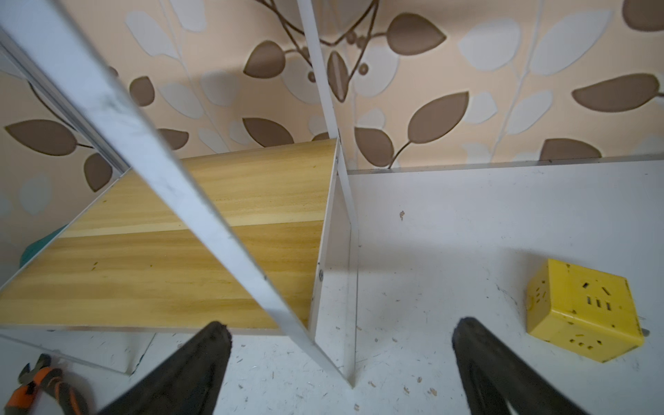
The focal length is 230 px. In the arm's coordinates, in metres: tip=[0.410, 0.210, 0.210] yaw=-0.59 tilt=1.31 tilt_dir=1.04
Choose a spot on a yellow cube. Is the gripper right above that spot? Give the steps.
Yellow cube: pixel (579, 303)
Going straight down, the gripper lands: below the picture
Offset right in the picture: about 0.193 m
Offset up in the picture: about 0.066 m
Picture right, in the arm's axes = (cos(yaw), sin(yaw)) = (cos(-0.59), sin(-0.59)) = (0.831, -0.556)
Picture up, in the arm's axes = (-sin(yaw), cos(yaw)) = (0.556, 0.831)
Move = offset right * picture right + offset up * picture up = 0.193 * (0.831, -0.556) + 0.066 * (0.556, 0.831) = (0.197, -0.052) m
Target = tip + move = (0.410, 0.210) + (0.197, -0.052) = (0.607, 0.158) m
Length of the move = sqrt(0.197^2 + (-0.052)^2) = 0.204 m
Lined up (within 0.02 m)? 0.204 >= 0.02, so no
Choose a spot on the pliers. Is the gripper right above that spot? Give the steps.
Pliers: pixel (70, 402)
Going straight down, the gripper lands: below the picture
Offset right in the picture: about -0.351 m
Offset up in the picture: about 0.016 m
Picture right, in the arm's axes = (cos(yaw), sin(yaw)) = (cos(-0.59), sin(-0.59)) = (0.831, -0.556)
Picture up, in the arm's axes = (-sin(yaw), cos(yaw)) = (0.556, 0.831)
Move = offset right * picture right + offset up * picture up = -0.351 * (0.831, -0.556) + 0.016 * (0.556, 0.831) = (-0.283, 0.208) m
Target = tip + move = (0.410, 0.210) + (-0.283, 0.208) = (0.127, 0.418) m
Length of the move = sqrt((-0.283)^2 + 0.208^2) = 0.351 m
Lined up (within 0.02 m)? 0.351 >= 0.02, so no
